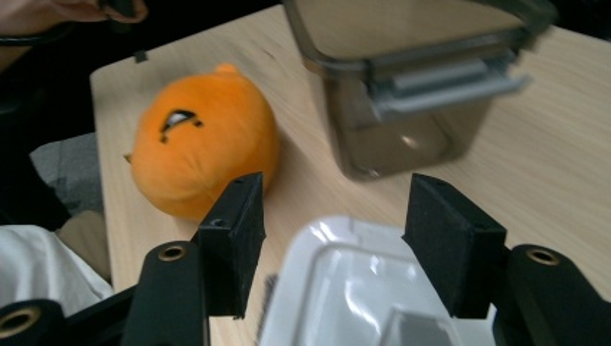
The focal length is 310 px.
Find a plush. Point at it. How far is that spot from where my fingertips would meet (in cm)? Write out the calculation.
Where the fingertips would meet: pixel (330, 191), depth ≈ 11.2 cm
Plush: pixel (206, 136), depth ≈ 22.0 cm
Forward = object depth − fingertip depth = 22.0 − 11.2 = 10.8 cm
Right of the fingertips ≈ -7.8 cm
Down from the fingertips ≈ -3.2 cm
Straight-line distance = √(forward² + right² + down²) = √(10.8² + (-7.8)² + (-3.2)²) = 13.7 cm
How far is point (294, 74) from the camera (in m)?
0.438
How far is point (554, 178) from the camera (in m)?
0.263
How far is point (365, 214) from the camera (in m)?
0.265
